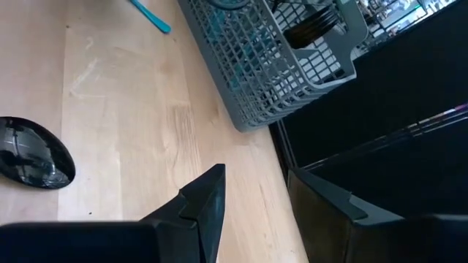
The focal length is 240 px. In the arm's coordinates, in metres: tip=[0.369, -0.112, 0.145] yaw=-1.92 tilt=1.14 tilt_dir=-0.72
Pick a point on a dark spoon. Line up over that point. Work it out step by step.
Dark spoon: at (36, 161)
Spot straight below the gripper: (136, 236)
Gap right in the image: about -0.089 m
Gap up in the image: about 0.035 m
Image right, in the arm's axes = (cos(yaw), sin(yaw)) = (cos(-1.92), sin(-1.92)) = (-0.342, -0.940)
Image up, in the arm's axes = (-sin(yaw), cos(yaw)) = (0.940, -0.342)
Move = gap right * image right + gap up * image up = -0.089 * (-0.342, -0.940) + 0.035 * (0.940, -0.342) = (0.063, 0.072) m
Goal = tip + move = (0.369, -0.112) + (0.063, 0.072) = (0.432, -0.040) m
Distance to move = sqrt(0.063^2 + 0.072^2) = 0.096 m
Lined up before the move (within 0.02 m)? 0.096 >= 0.02, so no
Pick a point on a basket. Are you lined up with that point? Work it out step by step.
Basket: at (272, 77)
Spot straight below the gripper: (136, 236)
Gap right in the image: about 0.092 m
Gap up in the image: about 0.191 m
Image right, in the arm's axes = (cos(yaw), sin(yaw)) = (cos(-1.92), sin(-1.92)) = (-0.342, -0.940)
Image up, in the arm's axes = (-sin(yaw), cos(yaw)) = (0.940, -0.342)
Move = gap right * image right + gap up * image up = 0.092 * (-0.342, -0.940) + 0.191 * (0.940, -0.342) = (0.148, -0.152) m
Goal = tip + move = (0.369, -0.112) + (0.148, -0.152) = (0.517, -0.264) m
Distance to move = sqrt(0.148^2 + (-0.152)^2) = 0.212 m
Lined up (within 0.02 m)? 0.212 >= 0.02, so no
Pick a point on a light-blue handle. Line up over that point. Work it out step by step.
Light-blue handle: at (163, 26)
Spot straight below the gripper: (136, 236)
Gap right in the image: about -0.040 m (measured in the arm's xy plane; from this camera angle, the point appears right of the landing spot)
Gap up in the image: about 0.276 m
Image right, in the arm's axes = (cos(yaw), sin(yaw)) = (cos(-1.92), sin(-1.92)) = (-0.342, -0.940)
Image up, in the arm's axes = (-sin(yaw), cos(yaw)) = (0.940, -0.342)
Move = gap right * image right + gap up * image up = -0.040 * (-0.342, -0.940) + 0.276 * (0.940, -0.342) = (0.273, -0.057) m
Goal = tip + move = (0.369, -0.112) + (0.273, -0.057) = (0.642, -0.169) m
Distance to move = sqrt(0.273^2 + (-0.057)^2) = 0.279 m
Lined up before the move (within 0.02 m)? 0.279 >= 0.02, so no
